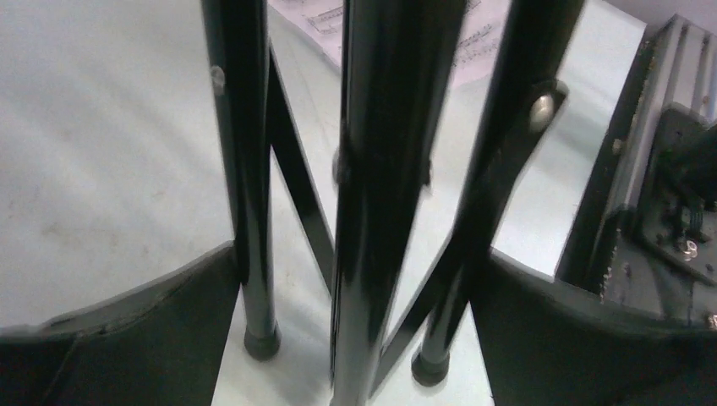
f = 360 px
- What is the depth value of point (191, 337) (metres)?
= 0.09
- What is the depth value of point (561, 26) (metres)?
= 0.06
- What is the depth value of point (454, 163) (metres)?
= 0.29
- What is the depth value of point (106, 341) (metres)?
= 0.06
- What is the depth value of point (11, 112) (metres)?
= 0.24
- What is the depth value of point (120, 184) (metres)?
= 0.23
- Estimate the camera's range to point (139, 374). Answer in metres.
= 0.07
